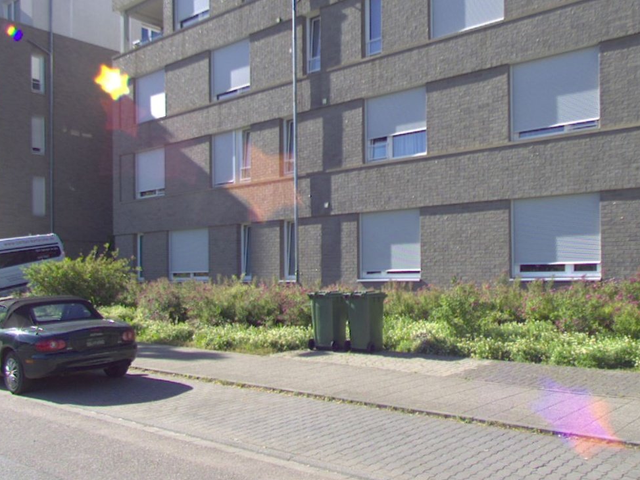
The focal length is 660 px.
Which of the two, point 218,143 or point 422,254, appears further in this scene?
point 218,143

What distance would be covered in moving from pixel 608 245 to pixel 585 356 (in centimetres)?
492

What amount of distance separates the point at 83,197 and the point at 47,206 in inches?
75.7

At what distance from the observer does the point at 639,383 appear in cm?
789

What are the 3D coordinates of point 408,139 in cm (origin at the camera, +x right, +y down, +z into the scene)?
(239, -264, 1776)

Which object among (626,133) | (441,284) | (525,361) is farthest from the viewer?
(441,284)

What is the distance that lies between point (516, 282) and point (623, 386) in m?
7.18

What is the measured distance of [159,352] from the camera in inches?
471

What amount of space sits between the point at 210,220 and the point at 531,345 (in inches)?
560

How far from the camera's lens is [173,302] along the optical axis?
15856mm

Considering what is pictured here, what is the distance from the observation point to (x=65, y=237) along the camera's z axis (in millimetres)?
32249

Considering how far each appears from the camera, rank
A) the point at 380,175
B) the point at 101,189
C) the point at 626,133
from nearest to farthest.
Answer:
the point at 626,133 < the point at 380,175 < the point at 101,189

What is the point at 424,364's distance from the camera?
979cm

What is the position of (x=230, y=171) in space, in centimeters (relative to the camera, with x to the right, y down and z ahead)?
(-298, -222, 2203)

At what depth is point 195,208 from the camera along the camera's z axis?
22903mm

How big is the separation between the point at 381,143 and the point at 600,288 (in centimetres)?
742

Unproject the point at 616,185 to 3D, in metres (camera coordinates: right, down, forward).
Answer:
(6.14, -1.09, 13.53)

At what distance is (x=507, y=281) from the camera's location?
13999mm

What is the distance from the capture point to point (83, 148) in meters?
33.3

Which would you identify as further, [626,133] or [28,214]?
[28,214]

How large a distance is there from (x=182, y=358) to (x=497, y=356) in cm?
526

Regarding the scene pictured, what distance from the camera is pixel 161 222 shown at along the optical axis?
24325 millimetres

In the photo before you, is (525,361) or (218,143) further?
(218,143)
